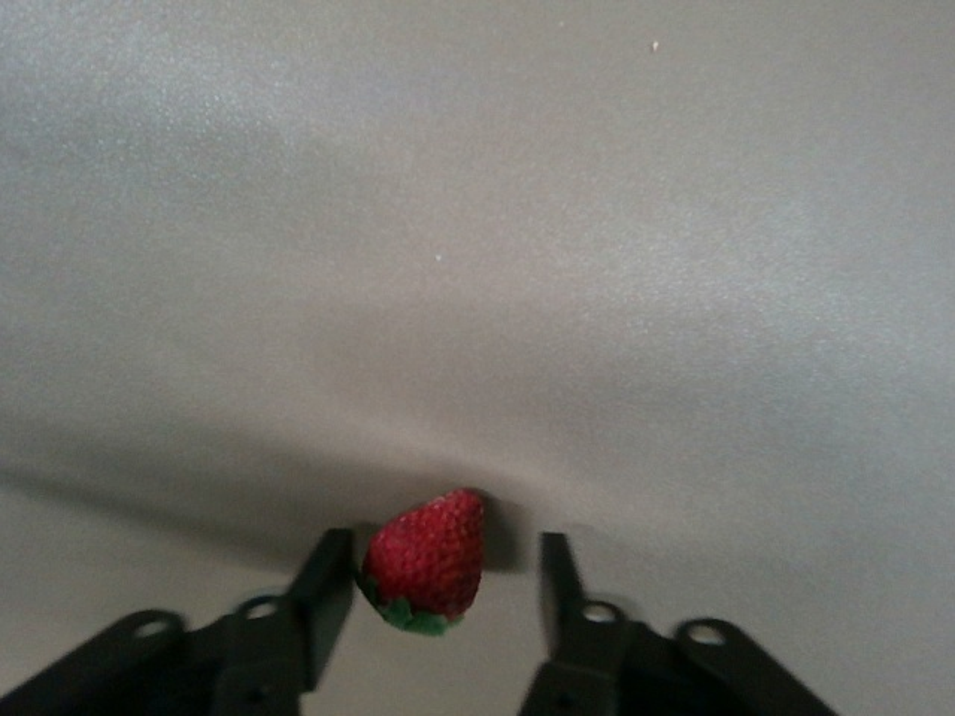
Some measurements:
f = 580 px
camera to the red strawberry at (429, 560) distance pls
Roughly is fine. Use a full sentence.
Looking through the camera, the red strawberry at (429, 560) is about 140 millimeters away.
I'm about to grab the red strawberry at (429, 560). How wide is it? Roughly is fine. Use a full sentence.
In reality, the red strawberry at (429, 560) is 30 millimeters wide.
Say the depth of the table at (478, 224). Roughly is fine. Use a full sentence.
Relative to the camera, the table at (478, 224) sits at a depth of 145 millimeters.
